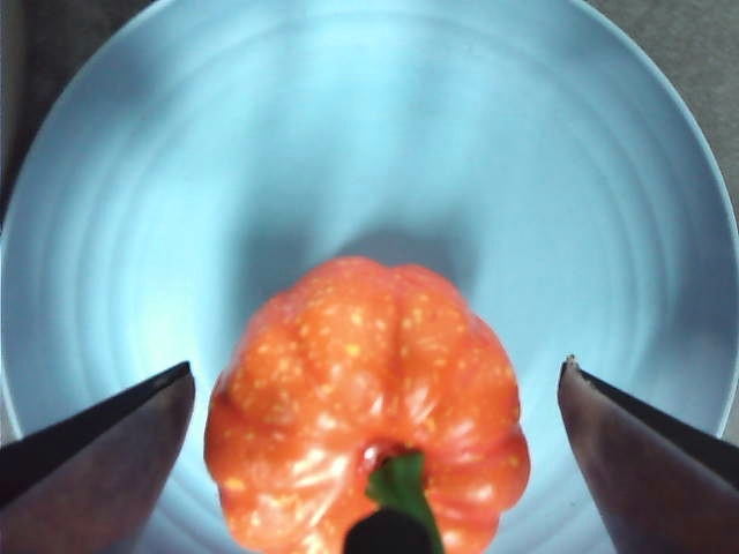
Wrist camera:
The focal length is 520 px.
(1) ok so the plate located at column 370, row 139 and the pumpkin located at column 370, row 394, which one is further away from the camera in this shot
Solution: Depth comparison of the plate located at column 370, row 139 and the pumpkin located at column 370, row 394: the farther is the plate.
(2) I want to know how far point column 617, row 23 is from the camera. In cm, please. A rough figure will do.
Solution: The distance from the camera to point column 617, row 23 is 17 centimetres.
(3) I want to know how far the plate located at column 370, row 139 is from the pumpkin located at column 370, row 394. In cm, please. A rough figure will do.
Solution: A string stretched from the plate located at column 370, row 139 to the pumpkin located at column 370, row 394 would measure 9 centimetres.
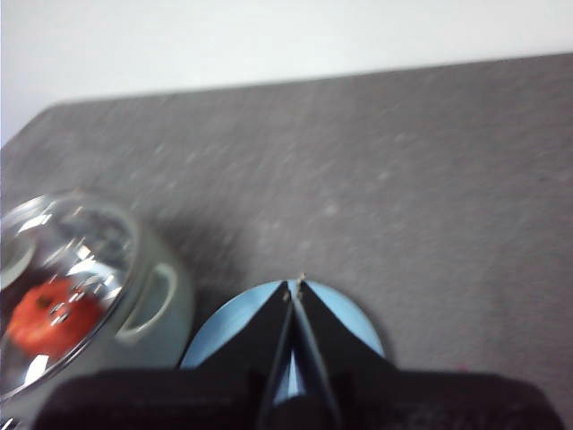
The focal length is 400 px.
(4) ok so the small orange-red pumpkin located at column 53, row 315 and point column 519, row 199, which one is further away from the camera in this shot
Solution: Depth comparison of the small orange-red pumpkin located at column 53, row 315 and point column 519, row 199: the farther is point column 519, row 199.
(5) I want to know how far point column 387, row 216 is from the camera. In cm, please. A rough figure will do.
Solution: The distance from the camera to point column 387, row 216 is 50 centimetres.
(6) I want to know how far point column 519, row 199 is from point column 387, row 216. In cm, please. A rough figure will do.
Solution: A string stretched from point column 519, row 199 to point column 387, row 216 would measure 15 centimetres.
